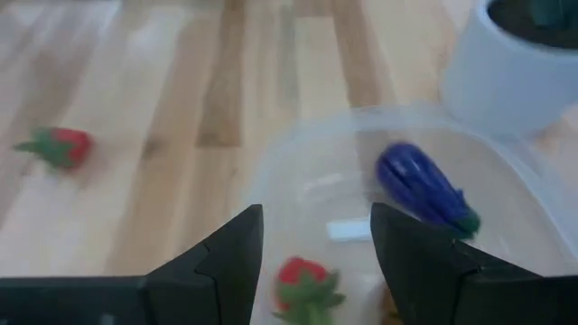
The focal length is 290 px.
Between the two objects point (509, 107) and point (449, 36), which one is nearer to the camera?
point (509, 107)

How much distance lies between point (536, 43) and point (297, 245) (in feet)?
0.661

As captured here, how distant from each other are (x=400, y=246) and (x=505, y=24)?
0.203 m

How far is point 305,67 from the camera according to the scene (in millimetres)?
291

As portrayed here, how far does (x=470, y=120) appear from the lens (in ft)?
0.780

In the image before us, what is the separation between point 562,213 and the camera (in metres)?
0.195

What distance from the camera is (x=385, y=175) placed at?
18.7 cm

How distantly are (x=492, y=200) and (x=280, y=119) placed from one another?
0.170m

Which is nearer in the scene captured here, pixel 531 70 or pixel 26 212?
pixel 531 70

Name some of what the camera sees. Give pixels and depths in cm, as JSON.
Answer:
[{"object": "purple eggplant", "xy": [424, 190], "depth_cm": 17.3}, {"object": "red strawberry", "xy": [306, 284], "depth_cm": 15.0}]

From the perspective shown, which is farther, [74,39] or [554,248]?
[74,39]

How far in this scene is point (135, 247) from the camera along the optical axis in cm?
19.5

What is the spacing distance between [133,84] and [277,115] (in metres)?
0.151

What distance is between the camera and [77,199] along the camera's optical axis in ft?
0.712

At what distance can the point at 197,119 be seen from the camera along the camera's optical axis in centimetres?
25.7

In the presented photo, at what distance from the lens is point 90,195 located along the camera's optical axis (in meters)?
0.219

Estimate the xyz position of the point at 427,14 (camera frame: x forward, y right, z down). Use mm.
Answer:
(335, 158, -173)

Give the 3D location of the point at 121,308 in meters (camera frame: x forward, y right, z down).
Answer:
(0.036, -0.021, 0.018)
